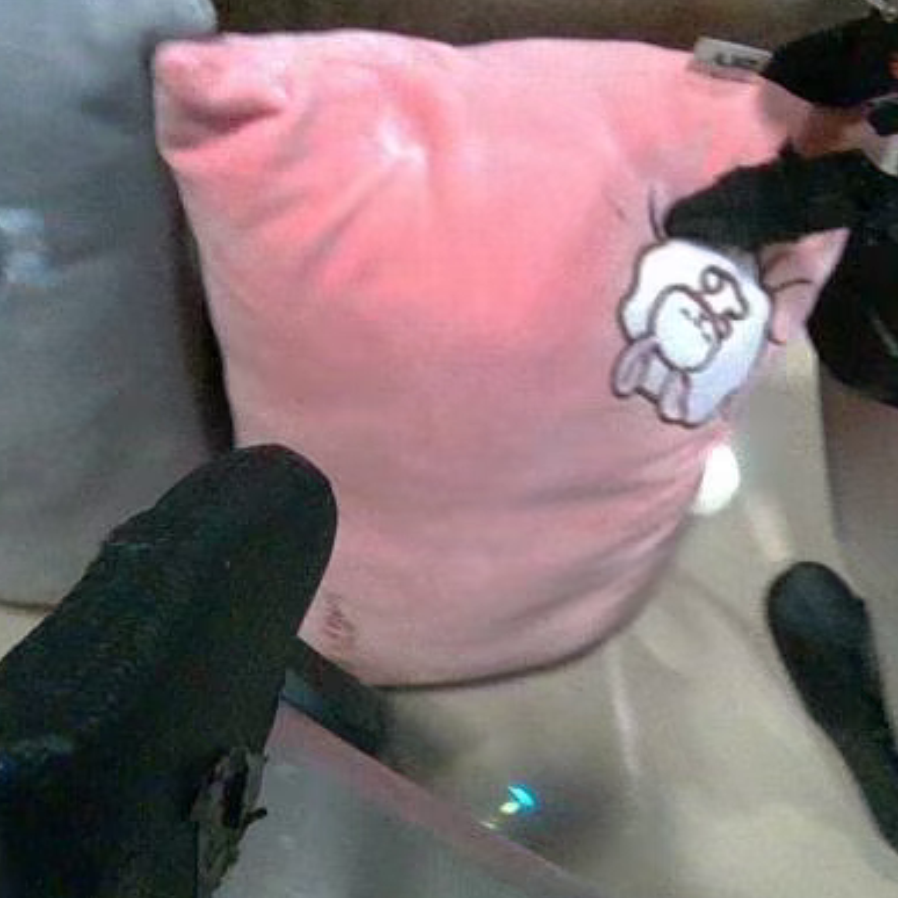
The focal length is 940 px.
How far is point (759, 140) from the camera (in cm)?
34.7
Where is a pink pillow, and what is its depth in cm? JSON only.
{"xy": [458, 314], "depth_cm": 33.2}
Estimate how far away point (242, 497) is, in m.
0.084
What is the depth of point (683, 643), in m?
0.673
